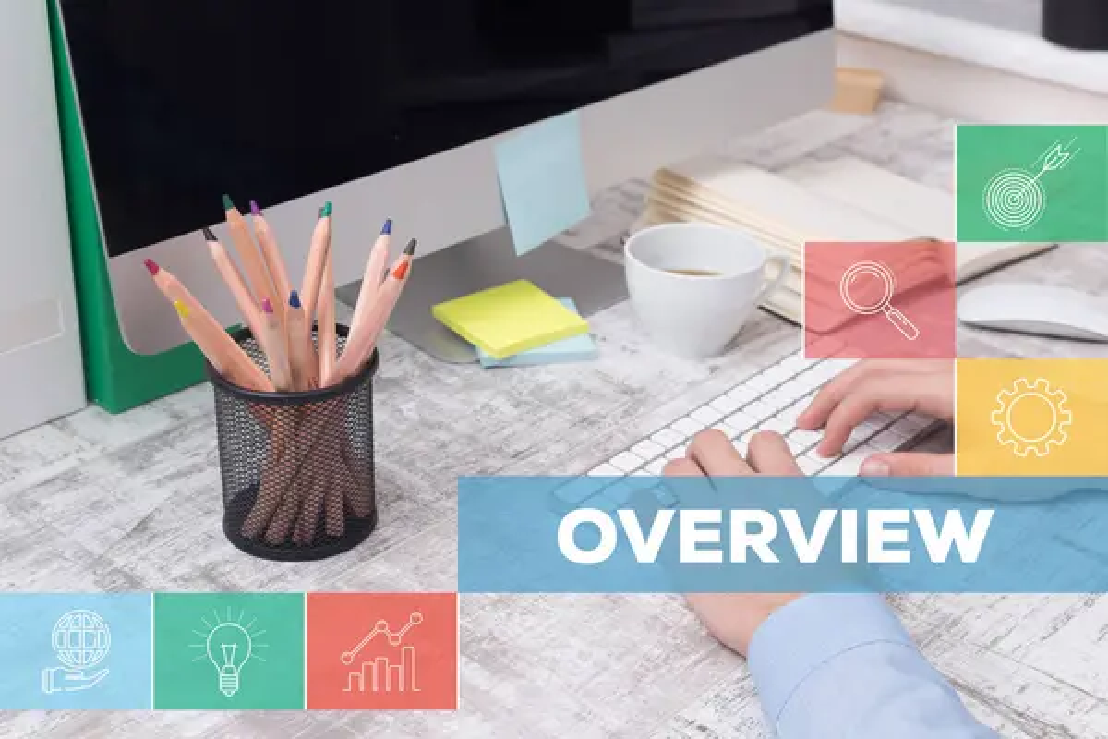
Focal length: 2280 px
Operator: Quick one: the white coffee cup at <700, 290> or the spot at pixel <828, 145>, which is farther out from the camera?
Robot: Of the spot at pixel <828, 145> and the white coffee cup at <700, 290>, the camera is farther from the spot at pixel <828, 145>.
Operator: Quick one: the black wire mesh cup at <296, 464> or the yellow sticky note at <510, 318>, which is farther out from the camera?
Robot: Of the yellow sticky note at <510, 318> and the black wire mesh cup at <296, 464>, the camera is farther from the yellow sticky note.
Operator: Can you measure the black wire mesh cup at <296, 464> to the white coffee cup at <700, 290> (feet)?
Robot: The segment joining the black wire mesh cup at <296, 464> and the white coffee cup at <700, 290> has a length of 0.9 feet.
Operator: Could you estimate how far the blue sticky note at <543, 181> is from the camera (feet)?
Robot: Seen from the camera, the blue sticky note at <543, 181> lies at a depth of 4.3 feet.
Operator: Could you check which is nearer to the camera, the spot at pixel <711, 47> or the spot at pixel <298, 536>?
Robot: Of the two, the spot at pixel <711, 47> and the spot at pixel <298, 536>, the one nearest the camera is the spot at pixel <298, 536>.
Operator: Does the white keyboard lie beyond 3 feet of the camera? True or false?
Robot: True.
